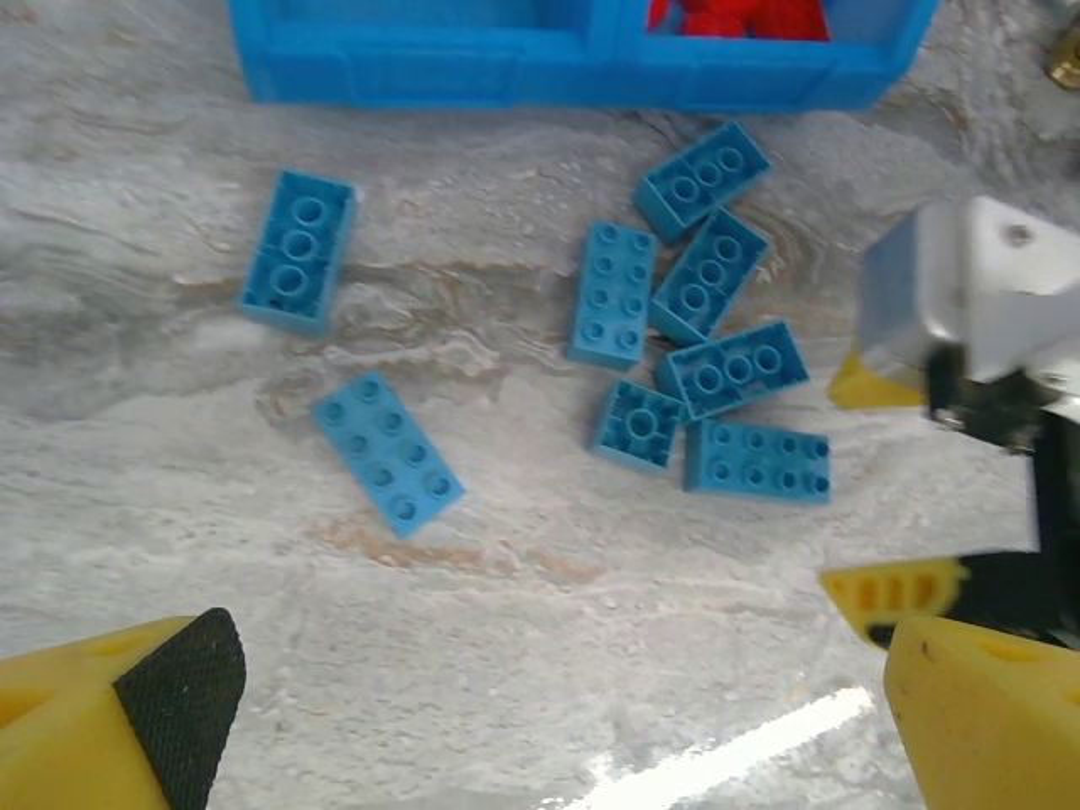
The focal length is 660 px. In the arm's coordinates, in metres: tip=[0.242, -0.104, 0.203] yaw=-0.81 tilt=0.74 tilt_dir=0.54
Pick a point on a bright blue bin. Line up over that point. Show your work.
Bright blue bin: pixel (402, 54)
Where the gripper would land: (467, 612)
Offset right in the image ≈ -0.037 m
Offset up in the image ≈ 0.220 m
Image right, in the arm's axes = (cos(yaw), sin(yaw)) = (cos(-0.81), sin(-0.81)) = (0.689, -0.724)
Image up, in the arm's axes = (-sin(yaw), cos(yaw)) = (0.724, 0.689)
Move = offset right · image right + offset up · image up = -0.037 · (0.689, -0.724) + 0.220 · (0.724, 0.689) = (0.134, 0.178) m
Target = tip + move = (0.242, -0.104) + (0.134, 0.178) = (0.376, 0.074) m
Length of the move = √(0.134² + 0.178²) = 0.223 m
Lined up already (within 0.02 m)? 0.223 ≥ 0.02, so no
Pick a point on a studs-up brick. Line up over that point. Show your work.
Studs-up brick: pixel (377, 437)
Where the gripper would land: (467, 612)
Offset right in the image ≈ -0.039 m
Offset up in the image ≈ 0.068 m
Image right, in the arm's axes = (cos(yaw), sin(yaw)) = (cos(-0.81), sin(-0.81)) = (0.689, -0.724)
Image up, in the arm's axes = (-sin(yaw), cos(yaw)) = (0.724, 0.689)
Move = offset right · image right + offset up · image up = -0.039 · (0.689, -0.724) + 0.068 · (0.724, 0.689) = (0.022, 0.075) m
Target = tip + move = (0.242, -0.104) + (0.022, 0.075) = (0.264, -0.029) m
Length of the move = √(0.022² + 0.075²) = 0.078 m
Lined up already (within 0.02 m)? 0.078 ≥ 0.02, so no
